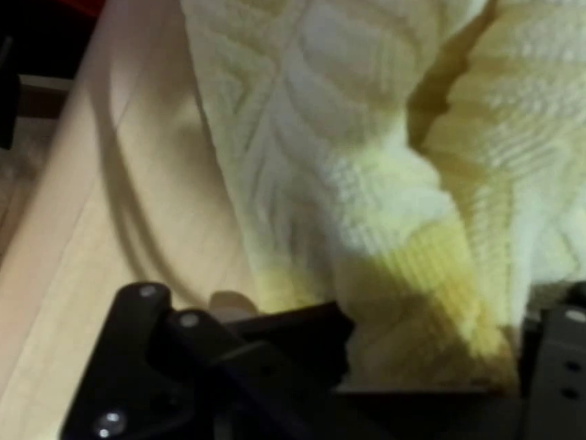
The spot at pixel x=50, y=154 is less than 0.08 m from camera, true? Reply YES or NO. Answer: NO
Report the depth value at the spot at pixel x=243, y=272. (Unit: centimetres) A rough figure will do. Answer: 17 cm or so.
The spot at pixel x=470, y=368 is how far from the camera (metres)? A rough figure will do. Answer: About 0.11 m.
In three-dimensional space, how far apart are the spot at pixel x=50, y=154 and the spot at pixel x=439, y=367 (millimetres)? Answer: Somewhere around 151 mm.
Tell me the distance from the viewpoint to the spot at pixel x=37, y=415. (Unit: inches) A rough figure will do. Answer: Somewhere near 8 in.
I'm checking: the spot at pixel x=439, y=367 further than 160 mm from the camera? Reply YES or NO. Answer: NO
